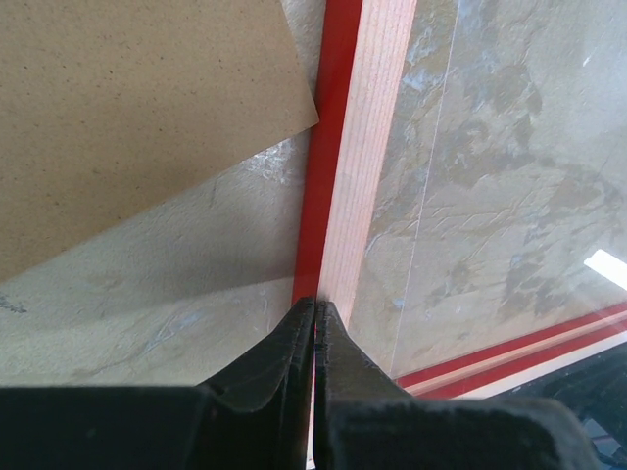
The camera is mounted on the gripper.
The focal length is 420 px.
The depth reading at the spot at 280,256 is 155 millimeters.
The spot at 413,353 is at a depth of 229 millimeters.
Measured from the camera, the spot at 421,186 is 166 millimeters away.
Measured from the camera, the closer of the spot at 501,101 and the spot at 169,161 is the spot at 169,161.
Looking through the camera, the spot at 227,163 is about 127 millimeters away.
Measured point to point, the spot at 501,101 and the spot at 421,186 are 45 millimeters apart.
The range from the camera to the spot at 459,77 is 146 millimeters.
